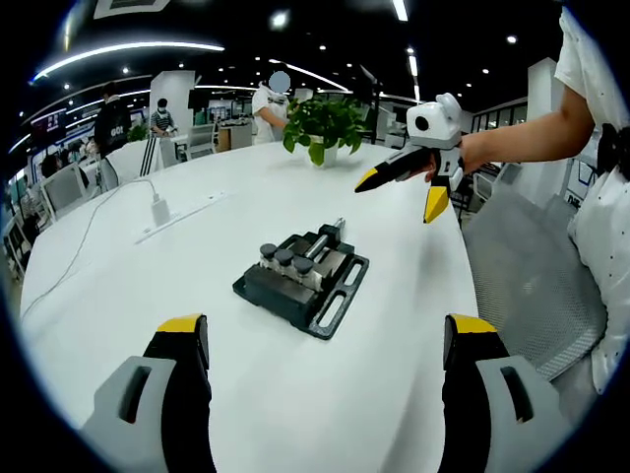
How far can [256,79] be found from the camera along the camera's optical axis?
4.953 m

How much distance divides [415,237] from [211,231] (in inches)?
15.83

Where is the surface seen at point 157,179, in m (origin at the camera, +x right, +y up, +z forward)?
(-0.678, 0.204, 0.635)

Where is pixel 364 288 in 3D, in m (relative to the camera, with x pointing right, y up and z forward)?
(0.056, -0.078, 0.267)

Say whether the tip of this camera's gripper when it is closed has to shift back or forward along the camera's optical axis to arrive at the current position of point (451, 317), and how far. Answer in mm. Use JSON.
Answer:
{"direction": "back", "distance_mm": 25}

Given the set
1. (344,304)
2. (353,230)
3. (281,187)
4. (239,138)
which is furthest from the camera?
(239,138)

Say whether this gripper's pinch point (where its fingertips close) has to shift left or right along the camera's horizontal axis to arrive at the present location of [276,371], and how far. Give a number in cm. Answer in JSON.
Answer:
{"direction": "left", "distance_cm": 4.7}

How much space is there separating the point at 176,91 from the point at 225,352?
6.484 metres

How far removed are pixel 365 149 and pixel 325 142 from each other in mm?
916

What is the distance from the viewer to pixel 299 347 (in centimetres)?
18.5

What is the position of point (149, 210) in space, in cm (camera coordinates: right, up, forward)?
(-45.7, 5.1, 40.6)

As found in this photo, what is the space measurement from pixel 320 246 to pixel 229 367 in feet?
0.618

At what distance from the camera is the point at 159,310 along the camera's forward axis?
18.5 centimetres

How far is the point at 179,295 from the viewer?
215mm

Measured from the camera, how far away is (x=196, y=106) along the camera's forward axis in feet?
9.728

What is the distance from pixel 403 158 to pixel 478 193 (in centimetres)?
235.0

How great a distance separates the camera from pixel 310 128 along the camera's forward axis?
71.2 centimetres

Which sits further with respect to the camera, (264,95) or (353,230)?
(264,95)

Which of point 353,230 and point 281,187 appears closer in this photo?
point 353,230

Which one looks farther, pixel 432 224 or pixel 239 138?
pixel 239 138

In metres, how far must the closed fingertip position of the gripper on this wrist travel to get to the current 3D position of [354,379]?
0.095

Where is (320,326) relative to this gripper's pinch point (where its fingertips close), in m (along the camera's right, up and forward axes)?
(-0.006, -0.044, 0.087)

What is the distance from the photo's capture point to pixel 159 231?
0.333 m

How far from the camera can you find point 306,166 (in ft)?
2.748

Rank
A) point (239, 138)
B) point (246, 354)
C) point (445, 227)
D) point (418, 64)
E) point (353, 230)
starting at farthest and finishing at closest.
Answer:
1. point (239, 138)
2. point (418, 64)
3. point (445, 227)
4. point (353, 230)
5. point (246, 354)

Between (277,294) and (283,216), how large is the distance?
0.827 ft

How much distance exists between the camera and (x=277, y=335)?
0.638 feet
